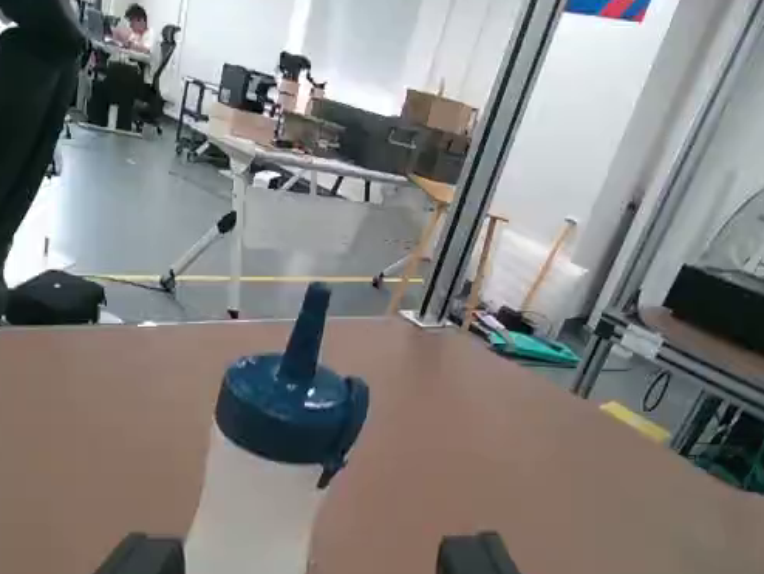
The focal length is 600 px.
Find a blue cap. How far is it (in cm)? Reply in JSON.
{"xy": [288, 410], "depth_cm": 20.9}
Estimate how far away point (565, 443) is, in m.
0.631
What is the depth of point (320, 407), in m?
0.215
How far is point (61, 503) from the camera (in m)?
0.359
